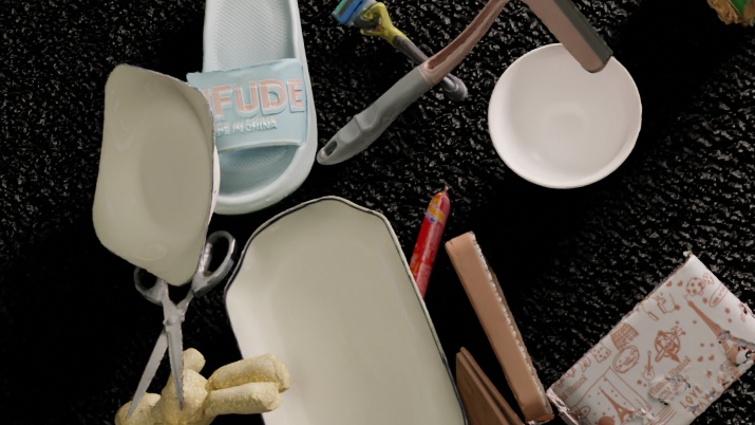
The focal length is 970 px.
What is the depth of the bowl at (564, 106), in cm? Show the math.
Opposite edges: (487, 115), (641, 115)
Real size: about 12.4 cm
Size in the image = 641 - 487 = 154 px
Distance = focal length * real size / size in the image = 970 * 12.4 / 154 = 78.1 cm
